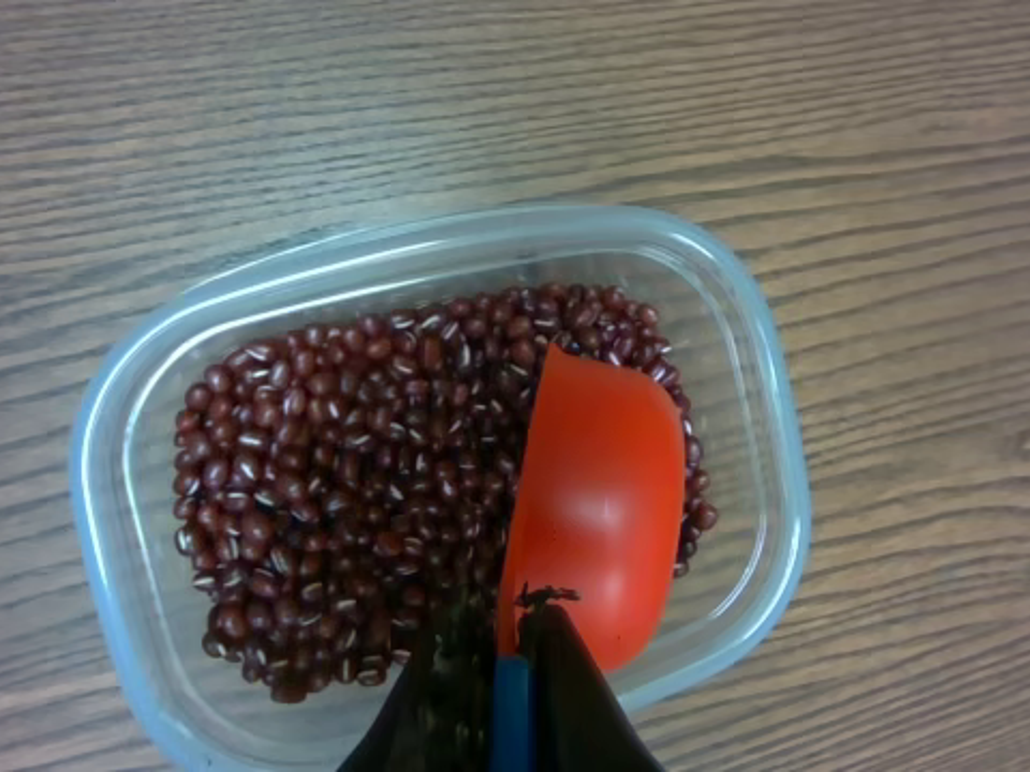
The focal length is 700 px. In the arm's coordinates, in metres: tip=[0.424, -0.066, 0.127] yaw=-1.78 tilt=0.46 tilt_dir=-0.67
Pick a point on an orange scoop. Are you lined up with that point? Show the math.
Orange scoop: at (601, 483)
Spot straight below the gripper: (449, 512)
Gap right in the picture ≈ 0.020 m
Gap up in the picture ≈ 0.017 m
Picture right, in the arm's axes = (cos(yaw), sin(yaw)) = (cos(-1.78), sin(-1.78)) = (-0.208, -0.978)
Picture up, in the arm's axes = (-sin(yaw), cos(yaw)) = (0.978, -0.208)
Move = gap right × picture right + gap up × picture up = 0.020 × (-0.208, -0.978) + 0.017 × (0.978, -0.208) = (0.012, -0.023) m
Target = tip + move = (0.424, -0.066) + (0.012, -0.023) = (0.436, -0.089) m
Distance to move = √(0.012² + (-0.023)²) = 0.026 m
Lined up (within 0.02 m)? 0.026 ≥ 0.02, so no
